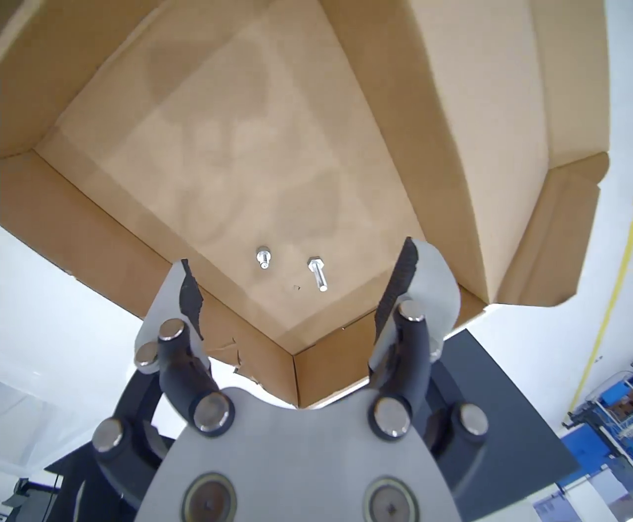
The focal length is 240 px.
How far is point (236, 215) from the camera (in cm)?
19.4
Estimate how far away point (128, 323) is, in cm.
23.7
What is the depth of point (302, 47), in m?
0.144
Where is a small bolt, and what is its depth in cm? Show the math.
Pixel: (315, 263)
Edges: (312, 257), (327, 289)
Size in the image = sqrt((327 - 312)^2 + (289 - 257)^2) = 35 px
Real size ≈ 3.3 cm
Distance from the camera = focal length * real size / size in the image = 240 * 3.3 / 35 = 22.6 cm
